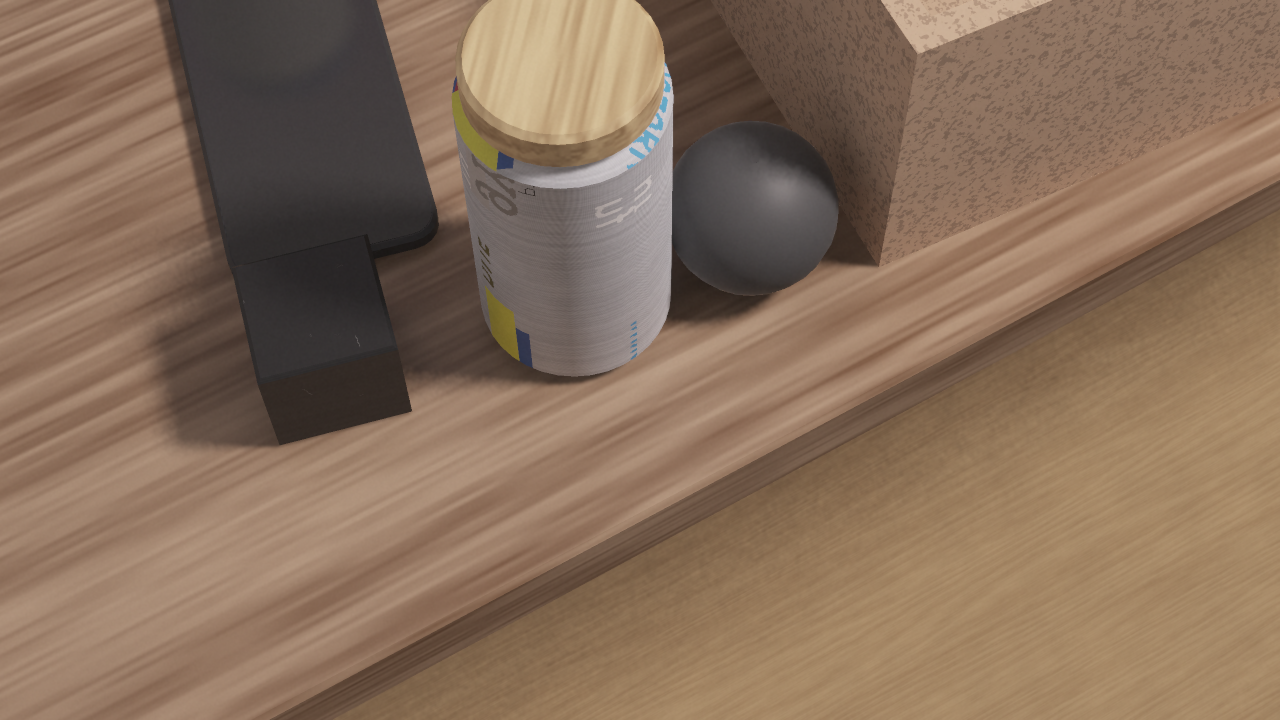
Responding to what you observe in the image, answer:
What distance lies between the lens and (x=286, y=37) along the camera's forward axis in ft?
2.445

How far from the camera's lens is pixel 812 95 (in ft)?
2.295

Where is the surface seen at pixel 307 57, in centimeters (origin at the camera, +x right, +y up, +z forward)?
(-12.0, 11.0, 74.1)

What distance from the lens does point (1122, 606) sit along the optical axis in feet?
5.333

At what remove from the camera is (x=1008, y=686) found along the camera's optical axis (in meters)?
1.594

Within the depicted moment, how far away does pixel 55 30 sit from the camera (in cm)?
75.8

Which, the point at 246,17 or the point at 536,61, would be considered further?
the point at 246,17

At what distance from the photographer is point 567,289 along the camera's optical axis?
630 millimetres

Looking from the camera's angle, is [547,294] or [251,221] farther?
[251,221]

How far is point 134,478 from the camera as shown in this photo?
66.9 centimetres

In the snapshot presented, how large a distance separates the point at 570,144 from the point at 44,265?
23.6cm

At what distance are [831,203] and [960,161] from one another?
4.4 centimetres

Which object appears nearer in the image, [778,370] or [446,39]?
[778,370]

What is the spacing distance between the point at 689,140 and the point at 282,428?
181 mm

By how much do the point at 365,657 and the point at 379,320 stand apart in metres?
0.106

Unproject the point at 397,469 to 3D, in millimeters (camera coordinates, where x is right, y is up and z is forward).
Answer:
(-79, -36, 670)

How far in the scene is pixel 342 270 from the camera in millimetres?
654
